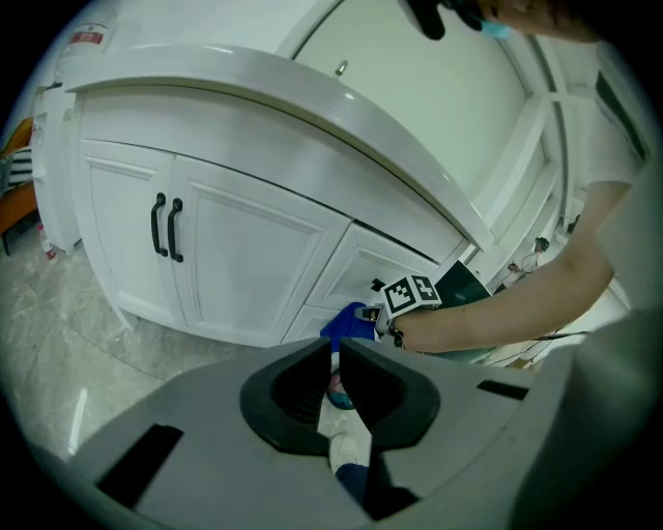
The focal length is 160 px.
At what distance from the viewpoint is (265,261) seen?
0.855ft

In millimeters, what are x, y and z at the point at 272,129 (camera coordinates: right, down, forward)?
(-71, -156, 142)

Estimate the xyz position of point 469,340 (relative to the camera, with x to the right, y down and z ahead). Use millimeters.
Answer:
(214, 120, 186)

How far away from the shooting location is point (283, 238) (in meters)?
0.241

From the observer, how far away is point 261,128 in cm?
13.8

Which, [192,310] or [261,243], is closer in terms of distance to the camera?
[261,243]

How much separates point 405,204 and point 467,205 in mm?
115

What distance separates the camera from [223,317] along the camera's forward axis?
0.332m

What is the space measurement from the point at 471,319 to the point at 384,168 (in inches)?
10.35

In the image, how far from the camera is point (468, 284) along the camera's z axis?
42.1cm

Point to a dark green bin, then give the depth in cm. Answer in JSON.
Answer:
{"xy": [471, 286], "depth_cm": 41.5}

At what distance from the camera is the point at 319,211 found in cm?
22.1

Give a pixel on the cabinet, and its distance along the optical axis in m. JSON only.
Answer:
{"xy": [239, 248], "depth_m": 0.236}

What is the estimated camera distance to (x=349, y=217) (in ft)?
0.782

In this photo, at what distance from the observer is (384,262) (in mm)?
307

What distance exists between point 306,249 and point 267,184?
11.9 centimetres

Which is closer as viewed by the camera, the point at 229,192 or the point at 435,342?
the point at 229,192

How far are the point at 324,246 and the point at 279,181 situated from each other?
0.410 feet

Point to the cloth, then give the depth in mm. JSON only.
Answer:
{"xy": [347, 323], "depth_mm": 373}

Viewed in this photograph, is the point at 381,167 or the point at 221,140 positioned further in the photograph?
the point at 381,167
